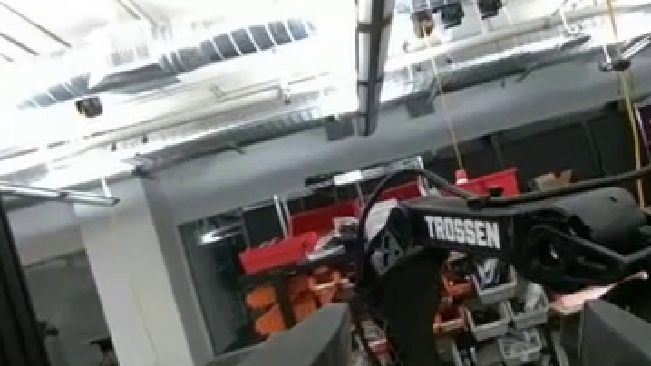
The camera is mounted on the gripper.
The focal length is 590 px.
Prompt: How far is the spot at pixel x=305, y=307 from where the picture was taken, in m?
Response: 2.57

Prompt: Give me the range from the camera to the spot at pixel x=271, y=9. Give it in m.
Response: 4.02

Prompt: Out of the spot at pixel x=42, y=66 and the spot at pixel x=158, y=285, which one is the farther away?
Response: spot at pixel x=158, y=285

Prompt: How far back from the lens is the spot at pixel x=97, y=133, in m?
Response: 4.79

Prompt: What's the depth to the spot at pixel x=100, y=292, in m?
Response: 5.27

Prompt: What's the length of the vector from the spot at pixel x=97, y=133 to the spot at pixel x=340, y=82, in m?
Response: 1.92

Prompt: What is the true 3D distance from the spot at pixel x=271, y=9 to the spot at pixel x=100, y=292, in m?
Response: 2.89

